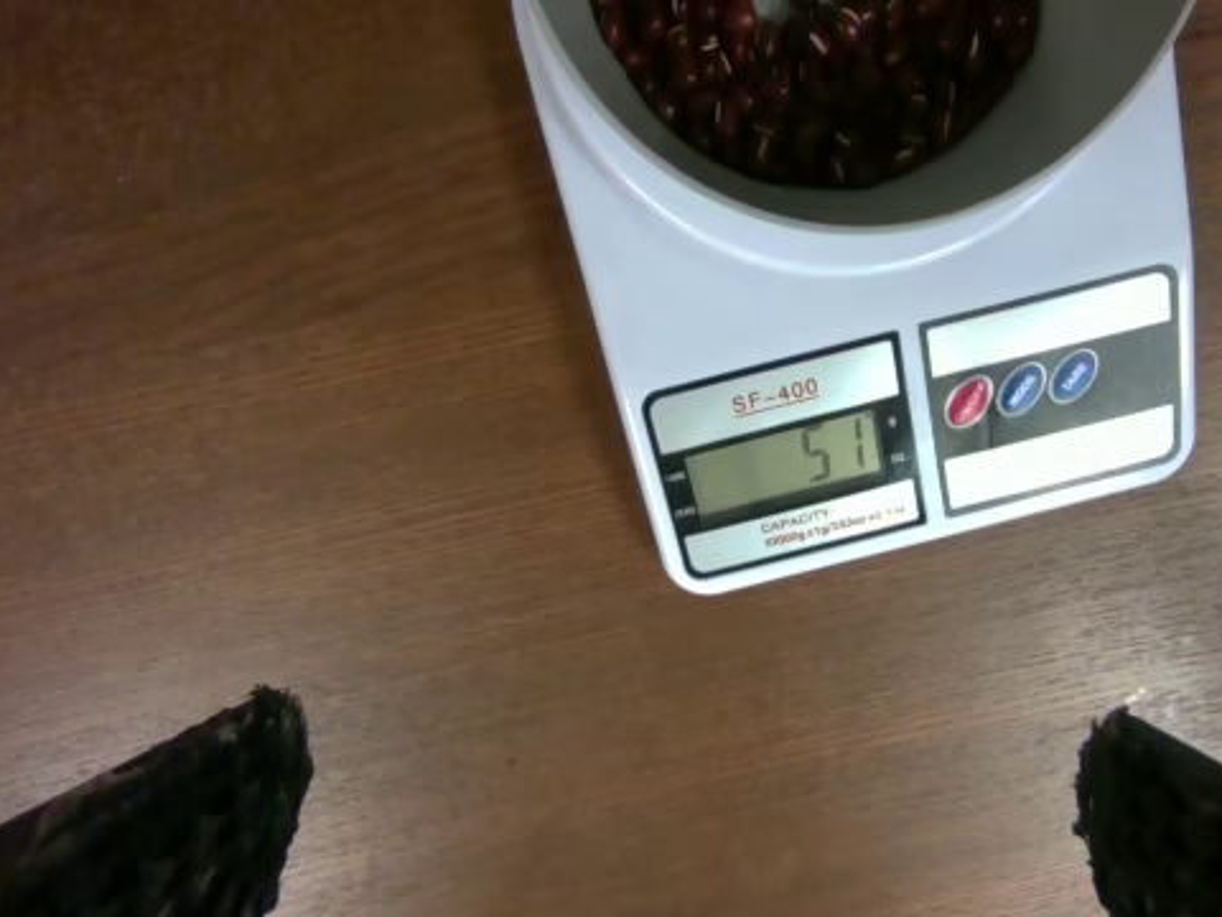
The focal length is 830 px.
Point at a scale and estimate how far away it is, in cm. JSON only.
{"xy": [902, 357], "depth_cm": 21.5}
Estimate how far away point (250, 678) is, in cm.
24.9
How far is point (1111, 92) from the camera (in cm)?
14.7
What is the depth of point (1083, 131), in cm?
14.7
